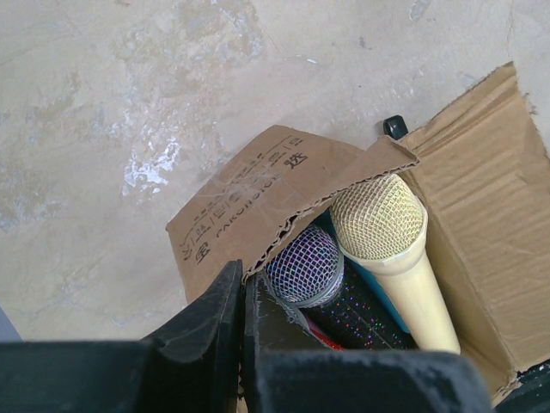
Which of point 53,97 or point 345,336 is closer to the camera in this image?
point 345,336

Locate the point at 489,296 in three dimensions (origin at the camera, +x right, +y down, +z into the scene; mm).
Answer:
(138, 58, 240)

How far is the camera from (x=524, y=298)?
24.0 centimetres

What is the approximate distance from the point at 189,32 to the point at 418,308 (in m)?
0.32

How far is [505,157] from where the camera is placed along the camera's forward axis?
0.19 meters

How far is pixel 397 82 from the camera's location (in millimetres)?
377

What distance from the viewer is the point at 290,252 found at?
0.661 feet

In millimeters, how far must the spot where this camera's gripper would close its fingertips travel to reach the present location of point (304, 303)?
75

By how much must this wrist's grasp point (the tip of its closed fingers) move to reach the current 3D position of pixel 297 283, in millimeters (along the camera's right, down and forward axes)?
(24, 17, 55)

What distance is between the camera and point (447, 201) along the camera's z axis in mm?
205

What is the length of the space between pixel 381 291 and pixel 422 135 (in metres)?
0.11

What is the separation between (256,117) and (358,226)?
0.22 metres

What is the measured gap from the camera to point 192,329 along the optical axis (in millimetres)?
79

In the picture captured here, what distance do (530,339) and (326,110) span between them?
25.6cm

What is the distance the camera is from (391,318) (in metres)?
0.27

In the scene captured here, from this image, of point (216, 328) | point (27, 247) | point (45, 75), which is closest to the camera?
point (216, 328)

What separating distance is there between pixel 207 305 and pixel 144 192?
0.32 meters

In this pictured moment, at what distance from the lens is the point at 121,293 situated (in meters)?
0.40

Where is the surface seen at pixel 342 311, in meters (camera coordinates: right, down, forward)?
(0.043, 0.067, 0.238)

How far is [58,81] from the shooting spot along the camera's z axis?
36.6 centimetres

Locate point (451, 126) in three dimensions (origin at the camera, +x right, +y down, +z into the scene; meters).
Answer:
(0.087, -0.040, 0.185)

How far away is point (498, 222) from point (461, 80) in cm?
22.6

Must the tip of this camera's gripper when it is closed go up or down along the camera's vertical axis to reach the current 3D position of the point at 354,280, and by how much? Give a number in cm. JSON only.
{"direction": "down", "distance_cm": 2.3}

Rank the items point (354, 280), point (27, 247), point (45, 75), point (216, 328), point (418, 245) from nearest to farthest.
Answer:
point (216, 328), point (418, 245), point (354, 280), point (45, 75), point (27, 247)

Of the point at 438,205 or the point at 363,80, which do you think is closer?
the point at 438,205

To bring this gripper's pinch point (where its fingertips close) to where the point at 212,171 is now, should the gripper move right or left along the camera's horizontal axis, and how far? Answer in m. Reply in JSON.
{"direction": "left", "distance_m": 0.054}
